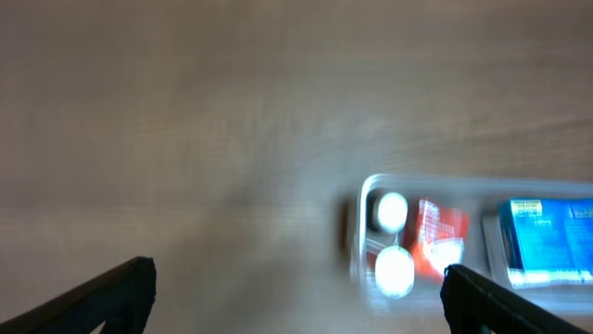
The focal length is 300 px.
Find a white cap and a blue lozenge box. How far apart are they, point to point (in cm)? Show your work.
White cap: at (394, 264), depth ≈ 26.1 cm
Blue lozenge box: at (547, 225), depth ≈ 34.5 cm
Offset across the image ≈ 20.6 cm
Depth offset = 34.5 − 26.1 = 8.4 cm
Total distance = √(offset across the image² + depth offset²) = √(20.6² + 8.4²) = 22.2 cm
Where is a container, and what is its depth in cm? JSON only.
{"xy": [474, 195], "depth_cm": 41.9}
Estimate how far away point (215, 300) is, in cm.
38.0
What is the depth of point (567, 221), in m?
0.346
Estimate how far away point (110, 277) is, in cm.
7.5
